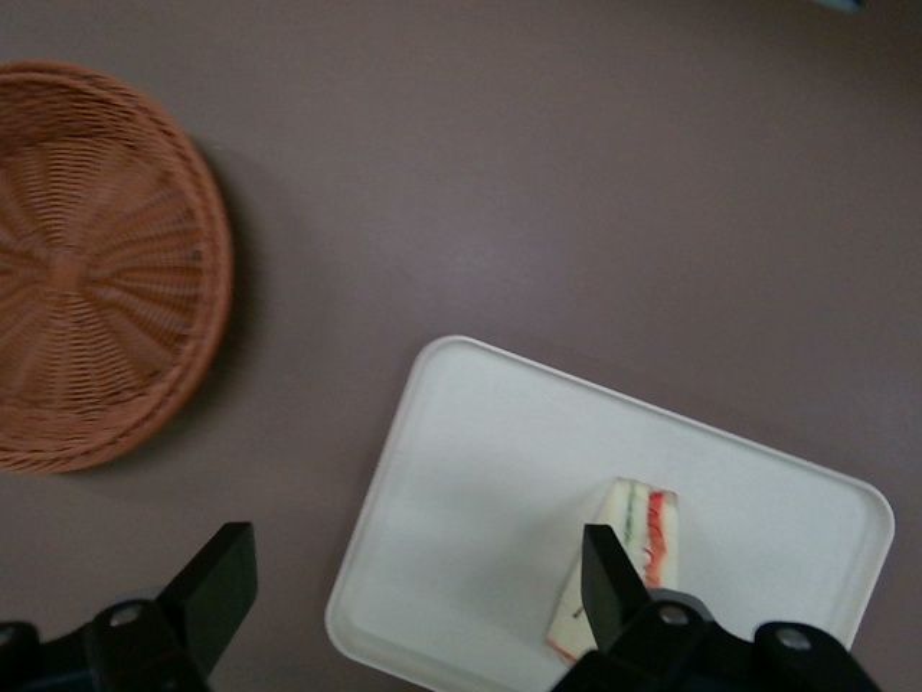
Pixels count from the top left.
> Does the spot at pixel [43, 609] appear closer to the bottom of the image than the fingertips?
Yes.
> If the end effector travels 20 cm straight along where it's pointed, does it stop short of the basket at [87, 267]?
Yes.
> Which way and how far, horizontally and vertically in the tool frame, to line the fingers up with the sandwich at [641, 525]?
0.141 m right; 0.110 m down.
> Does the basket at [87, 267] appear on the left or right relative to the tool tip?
Left.
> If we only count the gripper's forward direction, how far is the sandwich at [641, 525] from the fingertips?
0.223 m.
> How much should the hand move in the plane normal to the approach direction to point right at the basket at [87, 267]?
0.282 m left; 0.073 m up.
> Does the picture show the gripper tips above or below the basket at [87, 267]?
Below.
